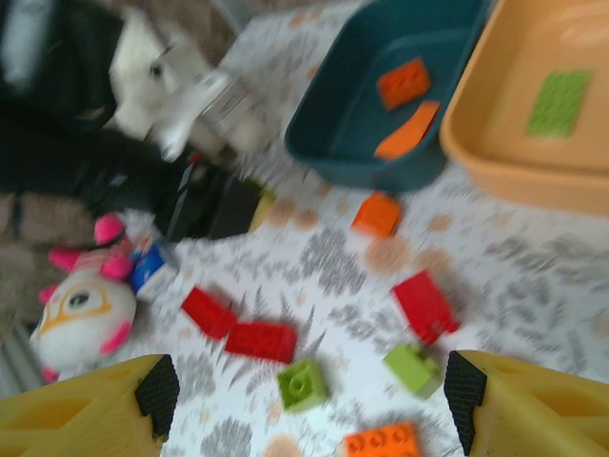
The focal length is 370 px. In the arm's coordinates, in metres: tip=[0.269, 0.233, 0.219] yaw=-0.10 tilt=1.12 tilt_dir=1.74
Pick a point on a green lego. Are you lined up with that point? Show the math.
Green lego: pixel (559, 100)
Going straight down, the gripper lands at: (467, 437)
Gap right in the picture ≈ 0.140 m
Gap up in the picture ≈ 0.239 m
Picture right, in the arm's axes = (cos(yaw), sin(yaw)) = (cos(-0.10), sin(-0.10)) = (0.995, -0.100)
Picture up, in the arm's axes = (-sin(yaw), cos(yaw)) = (0.100, 0.995)
Move = gap right × picture right + gap up × picture up = 0.140 × (0.995, -0.100) + 0.239 × (0.100, 0.995) = (0.163, 0.224) m
New position = tip + move = (0.269, 0.233) + (0.163, 0.224) = (0.432, 0.457) m
Length of the move = √(0.163² + 0.224²) = 0.277 m
Lined up (within 0.02 m)? 0.277 ≥ 0.02, so no
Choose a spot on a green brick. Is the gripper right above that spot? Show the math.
Green brick: pixel (417, 370)
Going straight down, the gripper lands at: (467, 437)
Gap right in the picture ≈ -0.017 m
Gap up in the picture ≈ 0.039 m
Picture right, in the arm's axes = (cos(yaw), sin(yaw)) = (cos(-0.10), sin(-0.10)) = (0.995, -0.100)
Picture up, in the arm's axes = (-sin(yaw), cos(yaw)) = (0.100, 0.995)
Move = gap right × picture right + gap up × picture up = -0.017 × (0.995, -0.100) + 0.039 × (0.100, 0.995) = (-0.013, 0.041) m
New position = tip + move = (0.269, 0.233) + (-0.013, 0.041) = (0.256, 0.274) m
Length of the move = √((-0.013)² + 0.041²) = 0.043 m
Lined up (within 0.02 m)? 0.043 ≥ 0.02, so no
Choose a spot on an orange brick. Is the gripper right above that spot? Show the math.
Orange brick: pixel (404, 83)
Going straight down, the gripper lands at: (467, 437)
Gap right in the picture ≈ 0.025 m (measured parallel to the ground, though from here the point appears left of the landing spot)
Gap up in the picture ≈ 0.332 m
Picture right, in the arm's axes = (cos(yaw), sin(yaw)) = (cos(-0.10), sin(-0.10)) = (0.995, -0.100)
Picture up, in the arm's axes = (-sin(yaw), cos(yaw)) = (0.100, 0.995)
Move = gap right × picture right + gap up × picture up = 0.025 × (0.995, -0.100) + 0.332 × (0.100, 0.995) = (0.058, 0.328) m
New position = tip + move = (0.269, 0.233) + (0.058, 0.328) = (0.327, 0.561) m
Length of the move = √(0.058² + 0.328²) = 0.333 m
Lined up (within 0.02 m)? 0.333 ≥ 0.02, so no
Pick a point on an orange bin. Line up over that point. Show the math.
Orange bin: pixel (534, 38)
Going straight down, the gripper lands at: (467, 437)
Gap right in the picture ≈ 0.151 m
Gap up in the picture ≈ 0.328 m
Picture right, in the arm's axes = (cos(yaw), sin(yaw)) = (cos(-0.10), sin(-0.10)) = (0.995, -0.100)
Picture up, in the arm's axes = (-sin(yaw), cos(yaw)) = (0.100, 0.995)
Move = gap right × picture right + gap up × picture up = 0.151 × (0.995, -0.100) + 0.328 × (0.100, 0.995) = (0.183, 0.311) m
New position = tip + move = (0.269, 0.233) + (0.183, 0.311) = (0.452, 0.544) m
Length of the move = √(0.183² + 0.311²) = 0.361 m
Lined up to begin with (within 0.02 m)? 0.361 ≥ 0.02, so no
